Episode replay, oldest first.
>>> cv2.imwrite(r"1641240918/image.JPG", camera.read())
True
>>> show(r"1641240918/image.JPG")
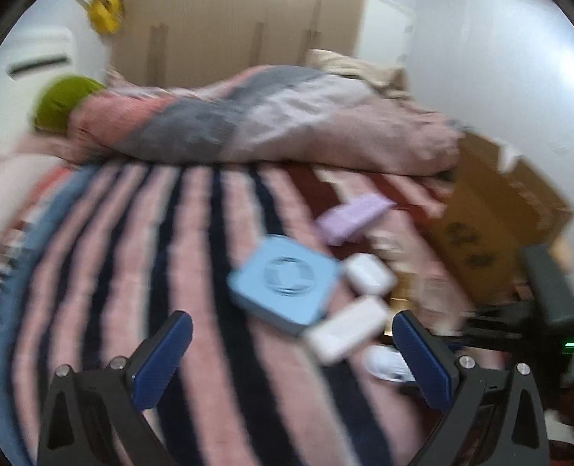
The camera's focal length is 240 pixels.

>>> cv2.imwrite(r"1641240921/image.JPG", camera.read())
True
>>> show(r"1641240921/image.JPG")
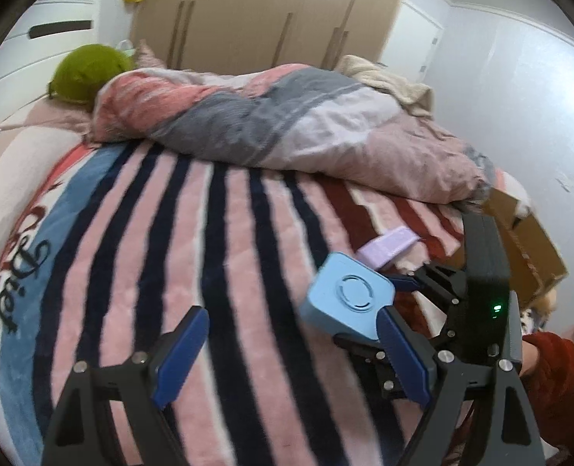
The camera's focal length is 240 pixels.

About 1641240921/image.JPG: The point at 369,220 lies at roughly 15.2 inches from the camera.
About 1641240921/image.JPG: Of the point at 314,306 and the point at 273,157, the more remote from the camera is the point at 273,157.
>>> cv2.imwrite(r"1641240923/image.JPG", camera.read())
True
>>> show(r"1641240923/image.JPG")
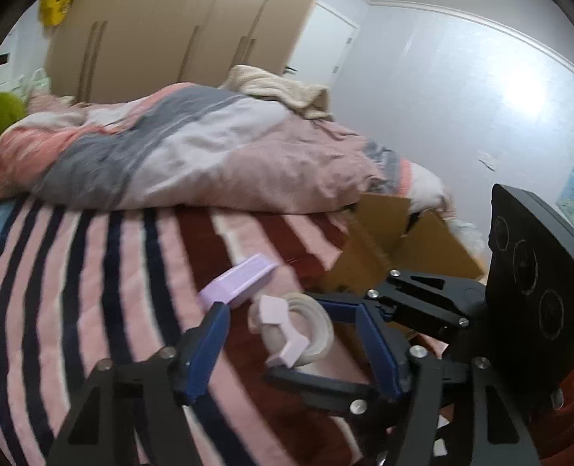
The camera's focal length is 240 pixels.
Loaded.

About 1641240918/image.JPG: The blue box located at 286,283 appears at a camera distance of 7.8 inches.
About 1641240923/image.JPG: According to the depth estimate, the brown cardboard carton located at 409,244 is 14.7 inches from the camera.
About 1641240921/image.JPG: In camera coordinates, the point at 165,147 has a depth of 16.6 inches.
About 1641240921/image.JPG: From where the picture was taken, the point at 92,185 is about 11.4 inches away.
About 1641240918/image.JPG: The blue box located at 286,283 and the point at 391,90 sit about 38.2 inches from each other.
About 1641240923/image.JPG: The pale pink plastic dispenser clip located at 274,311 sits 4.5 inches from the camera.
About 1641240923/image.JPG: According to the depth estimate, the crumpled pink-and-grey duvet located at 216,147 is 17.9 inches from the camera.
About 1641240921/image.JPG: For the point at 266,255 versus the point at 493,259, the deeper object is the point at 266,255.
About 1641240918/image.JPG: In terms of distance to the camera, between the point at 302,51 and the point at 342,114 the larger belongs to the point at 302,51.
